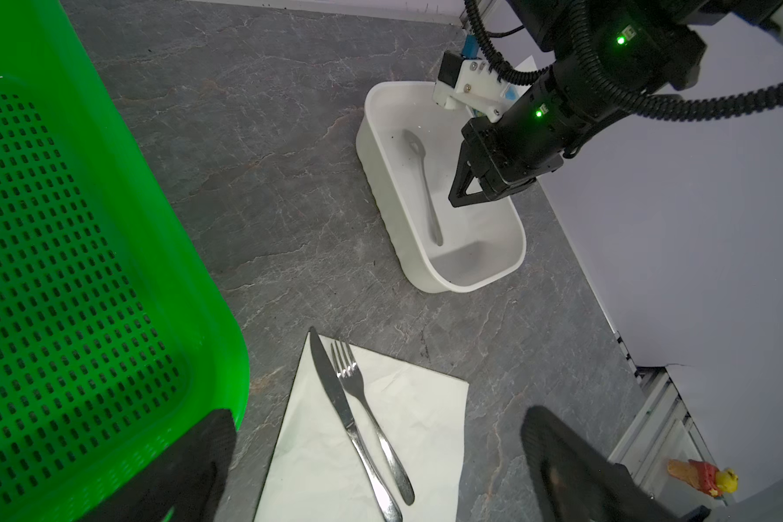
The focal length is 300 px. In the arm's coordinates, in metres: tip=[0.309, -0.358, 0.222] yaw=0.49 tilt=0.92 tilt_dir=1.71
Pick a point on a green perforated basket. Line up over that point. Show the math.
Green perforated basket: pixel (96, 353)
Spot straight below the gripper: (277, 400)
Gap right in the image ≈ -0.137 m
Gap up in the image ≈ 0.034 m
Image right, in the arm's axes = (cos(yaw), sin(yaw)) = (cos(0.49), sin(0.49)) = (0.882, 0.471)
Image up, in the arm's axes = (-sin(yaw), cos(yaw)) = (-0.471, 0.882)
Move = gap right × image right + gap up × image up = -0.137 × (0.882, 0.471) + 0.034 × (-0.471, 0.882) = (-0.137, -0.035) m
New position = tip + move = (0.309, -0.358) + (-0.137, -0.035) = (0.172, -0.393) m
Length of the move = √((-0.137)² + (-0.035)²) = 0.141 m
Lined up before the move (within 0.02 m)? 0.141 ≥ 0.02, so no
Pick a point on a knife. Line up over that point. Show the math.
Knife: pixel (324, 362)
Spot straight below the gripper: (277, 400)
Gap right in the image ≈ 0.042 m
Gap up in the image ≈ 0.031 m
Image right, in the arm's axes = (cos(yaw), sin(yaw)) = (cos(0.49), sin(0.49)) = (0.882, 0.471)
Image up, in the arm's axes = (-sin(yaw), cos(yaw)) = (-0.471, 0.882)
Move = gap right × image right + gap up × image up = 0.042 × (0.882, 0.471) + 0.031 × (-0.471, 0.882) = (0.022, 0.047) m
New position = tip + move = (0.309, -0.358) + (0.022, 0.047) = (0.331, -0.311) m
Length of the move = √(0.022² + 0.047²) = 0.052 m
Lined up before the move (within 0.02 m)? 0.052 ≥ 0.02, so no
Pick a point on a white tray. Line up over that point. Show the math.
White tray: pixel (479, 254)
Spot straight below the gripper: (277, 400)
Gap right in the image ≈ 0.256 m
Gap up in the image ≈ 0.168 m
Image right, in the arm's axes = (cos(yaw), sin(yaw)) = (cos(0.49), sin(0.49)) = (0.882, 0.471)
Image up, in the arm's axes = (-sin(yaw), cos(yaw)) = (-0.471, 0.882)
Move = gap right × image right + gap up × image up = 0.256 × (0.882, 0.471) + 0.168 × (-0.471, 0.882) = (0.147, 0.269) m
New position = tip + move = (0.309, -0.358) + (0.147, 0.269) = (0.456, -0.089) m
Length of the move = √(0.147² + 0.269²) = 0.307 m
Lined up before the move (within 0.02 m)? 0.307 ≥ 0.02, so no
